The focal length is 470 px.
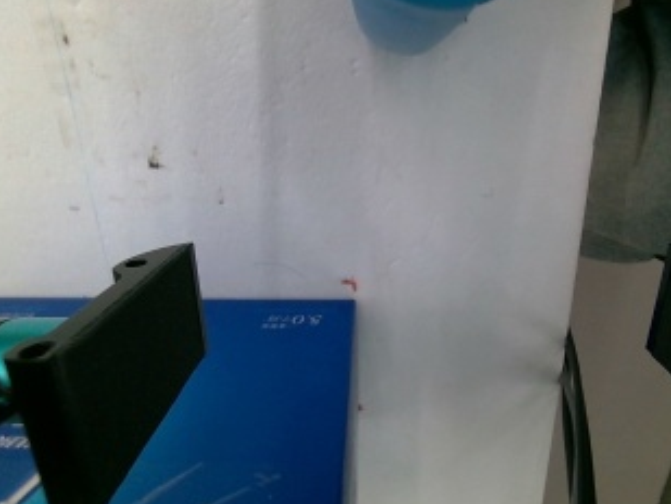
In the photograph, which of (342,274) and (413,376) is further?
(413,376)

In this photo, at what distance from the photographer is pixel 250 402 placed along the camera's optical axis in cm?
20.9

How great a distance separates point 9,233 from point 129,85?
12.0 centimetres

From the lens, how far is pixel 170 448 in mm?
187

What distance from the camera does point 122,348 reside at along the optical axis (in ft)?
0.247

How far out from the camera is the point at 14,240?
30.5 centimetres

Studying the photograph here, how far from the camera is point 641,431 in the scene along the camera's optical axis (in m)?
1.056

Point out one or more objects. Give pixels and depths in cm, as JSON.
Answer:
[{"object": "white board", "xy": [446, 259], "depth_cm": 28.9}]

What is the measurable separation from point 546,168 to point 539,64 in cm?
5.8

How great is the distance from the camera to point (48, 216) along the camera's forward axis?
0.298 meters

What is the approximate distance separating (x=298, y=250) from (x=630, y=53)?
1.002ft

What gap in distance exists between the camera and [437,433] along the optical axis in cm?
33.4

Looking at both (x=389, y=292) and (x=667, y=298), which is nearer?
(x=667, y=298)

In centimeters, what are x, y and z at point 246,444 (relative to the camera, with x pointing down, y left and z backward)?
(7.4, 3.4, -18.5)

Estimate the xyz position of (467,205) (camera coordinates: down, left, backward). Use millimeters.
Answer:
(-28, -80, -276)

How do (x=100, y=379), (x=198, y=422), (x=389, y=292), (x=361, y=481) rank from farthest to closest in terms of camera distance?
(x=361, y=481) → (x=389, y=292) → (x=198, y=422) → (x=100, y=379)

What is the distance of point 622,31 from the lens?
36.2 centimetres

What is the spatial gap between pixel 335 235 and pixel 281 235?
0.108 ft
